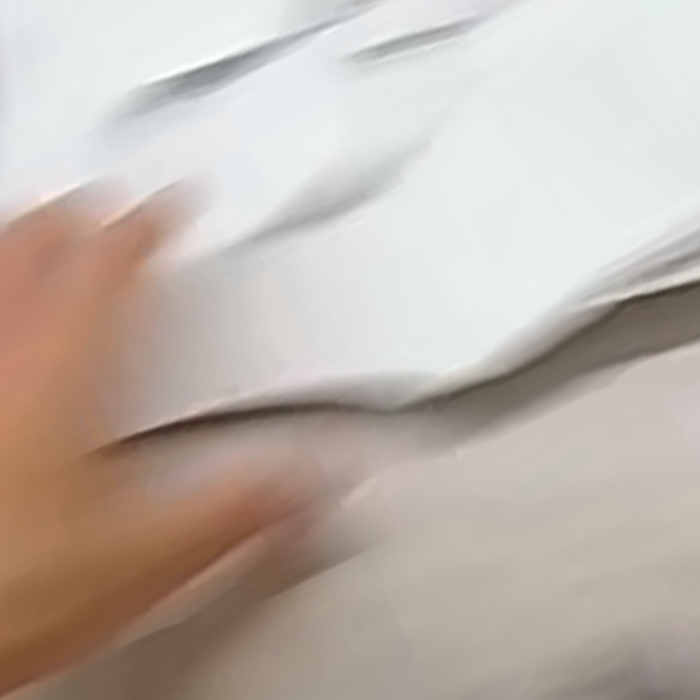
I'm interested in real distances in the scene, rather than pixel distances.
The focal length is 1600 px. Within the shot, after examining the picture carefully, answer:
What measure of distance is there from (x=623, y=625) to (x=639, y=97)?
155mm

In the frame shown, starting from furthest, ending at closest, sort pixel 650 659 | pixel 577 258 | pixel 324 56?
1. pixel 324 56
2. pixel 577 258
3. pixel 650 659

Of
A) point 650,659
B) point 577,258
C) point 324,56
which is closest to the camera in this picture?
point 650,659

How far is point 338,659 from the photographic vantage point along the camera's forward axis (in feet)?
1.236

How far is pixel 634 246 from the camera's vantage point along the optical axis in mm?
425

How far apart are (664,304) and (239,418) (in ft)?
0.385

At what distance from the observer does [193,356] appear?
15.25 inches

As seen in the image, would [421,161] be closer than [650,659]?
No

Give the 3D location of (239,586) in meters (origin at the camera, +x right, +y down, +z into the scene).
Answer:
(-0.026, 0.055, 0.380)

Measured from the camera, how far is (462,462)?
0.400 metres

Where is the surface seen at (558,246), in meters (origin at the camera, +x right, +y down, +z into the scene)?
(0.056, -0.028, 0.426)

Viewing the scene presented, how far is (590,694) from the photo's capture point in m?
0.375

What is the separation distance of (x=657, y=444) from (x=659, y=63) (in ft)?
0.396

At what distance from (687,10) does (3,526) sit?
0.845 feet

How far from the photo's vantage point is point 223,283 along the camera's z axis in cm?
40.6

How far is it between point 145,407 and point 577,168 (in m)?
0.144

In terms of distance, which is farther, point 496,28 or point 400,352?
point 496,28

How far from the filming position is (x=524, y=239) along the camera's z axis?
1.401ft

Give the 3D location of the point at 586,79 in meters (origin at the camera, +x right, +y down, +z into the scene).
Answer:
(0.069, -0.078, 0.457)

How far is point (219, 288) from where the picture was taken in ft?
1.328

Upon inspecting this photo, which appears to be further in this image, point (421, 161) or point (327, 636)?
point (421, 161)

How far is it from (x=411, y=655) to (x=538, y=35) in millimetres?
192

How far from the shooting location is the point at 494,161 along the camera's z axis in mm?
442
